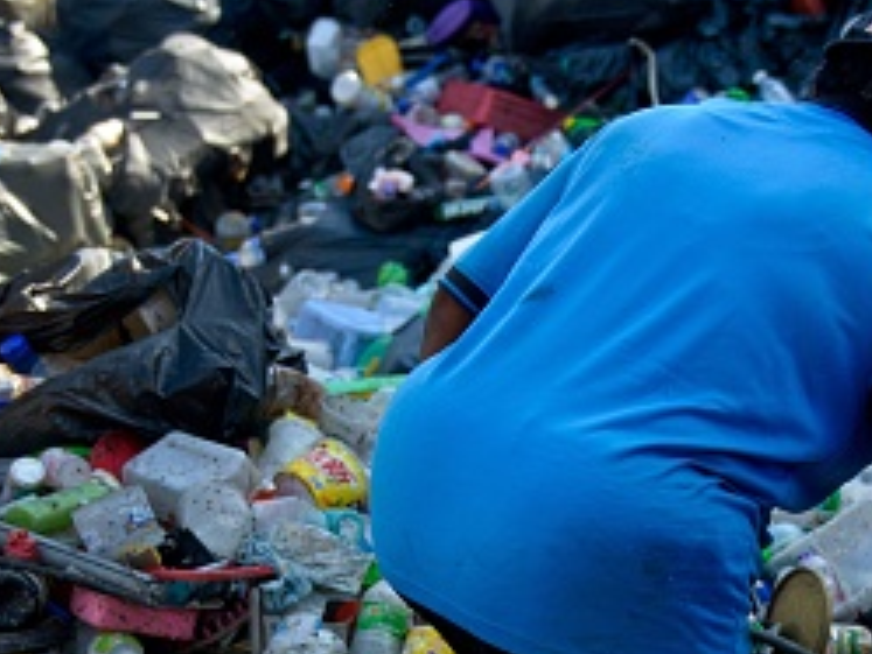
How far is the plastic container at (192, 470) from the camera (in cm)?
418.4
